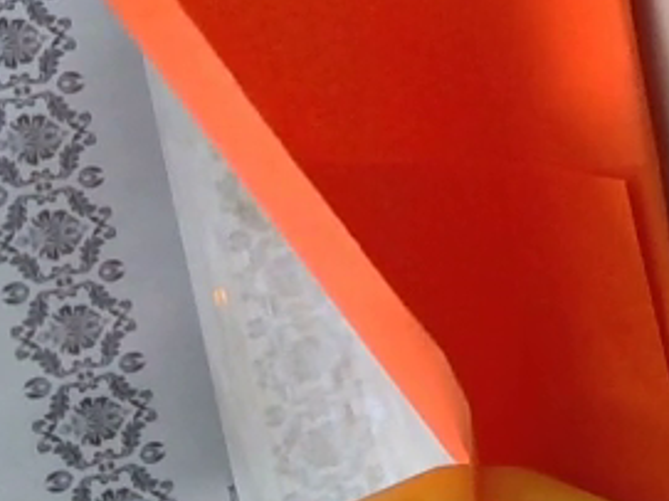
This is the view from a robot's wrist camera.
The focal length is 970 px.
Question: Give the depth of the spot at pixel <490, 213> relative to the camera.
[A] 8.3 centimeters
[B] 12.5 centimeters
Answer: [A] 8.3 centimeters

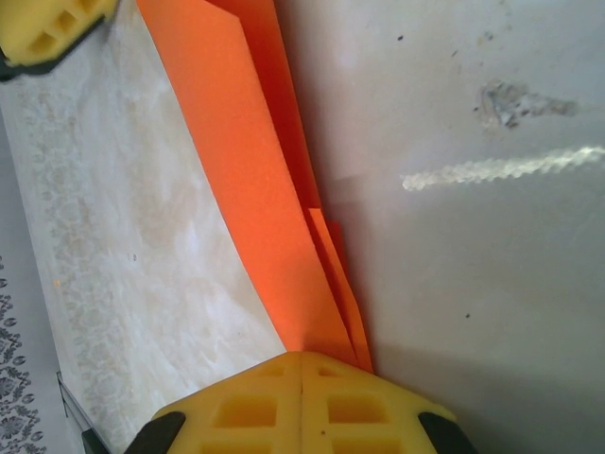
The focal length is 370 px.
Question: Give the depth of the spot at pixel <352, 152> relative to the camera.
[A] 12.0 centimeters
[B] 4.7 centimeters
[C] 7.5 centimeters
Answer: [C] 7.5 centimeters

